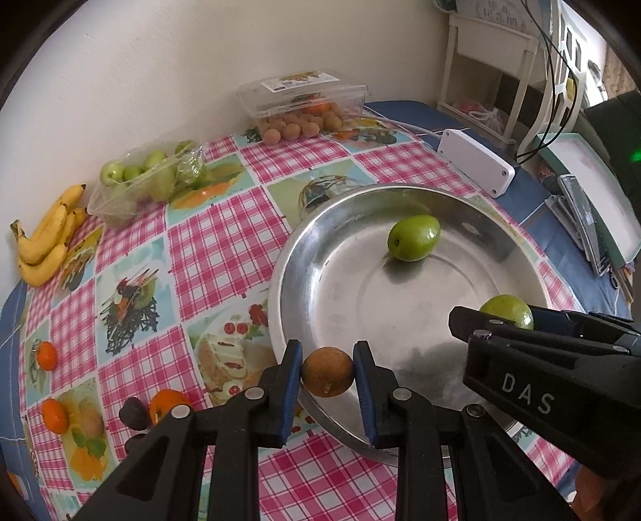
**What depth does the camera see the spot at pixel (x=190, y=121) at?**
Looks like 11.6 in.

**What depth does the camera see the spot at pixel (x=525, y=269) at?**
Looks like 6.6 in.

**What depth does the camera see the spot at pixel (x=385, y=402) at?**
Looks like 2.9 in.

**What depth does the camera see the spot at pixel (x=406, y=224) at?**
Looks like 7.3 in.

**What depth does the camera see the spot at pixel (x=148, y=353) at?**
Looks like 6.5 in.

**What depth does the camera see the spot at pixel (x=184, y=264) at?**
Looks like 8.2 in.

